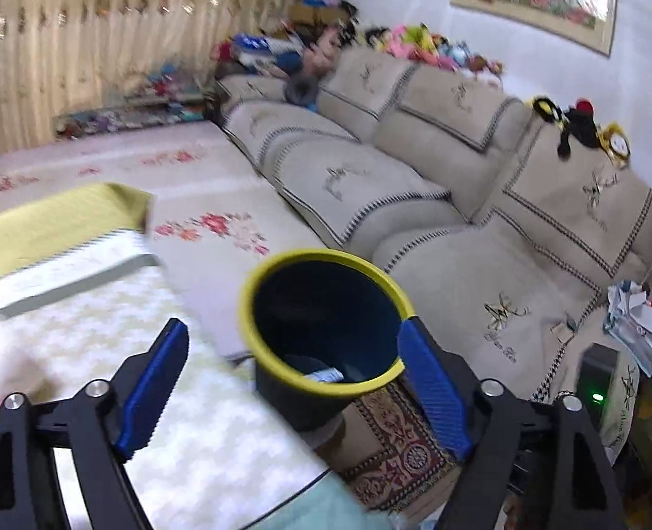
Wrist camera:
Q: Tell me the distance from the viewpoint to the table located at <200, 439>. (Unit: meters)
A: 0.2m
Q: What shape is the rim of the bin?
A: Round
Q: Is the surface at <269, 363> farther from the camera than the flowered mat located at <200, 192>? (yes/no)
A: No
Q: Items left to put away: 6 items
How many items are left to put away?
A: There are 6 items left to put away.
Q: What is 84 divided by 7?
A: 84 divided by 7 is 12.
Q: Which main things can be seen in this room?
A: There is a sofa with fabric covers, a bin, cloth-covered surfaces, a patterned rug, a curtain and a row of soft toys.
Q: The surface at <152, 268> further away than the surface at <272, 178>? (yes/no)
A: No
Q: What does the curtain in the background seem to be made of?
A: The curtain seems to be made of fabric.
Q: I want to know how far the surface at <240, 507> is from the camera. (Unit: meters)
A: 0.2m
